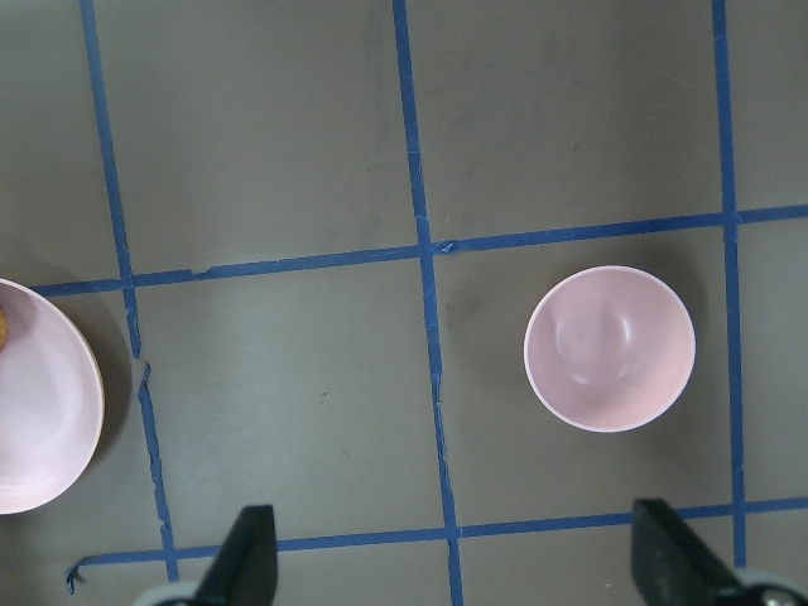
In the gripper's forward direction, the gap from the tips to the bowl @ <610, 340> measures 30.4 cm.
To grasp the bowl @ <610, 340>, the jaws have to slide right.
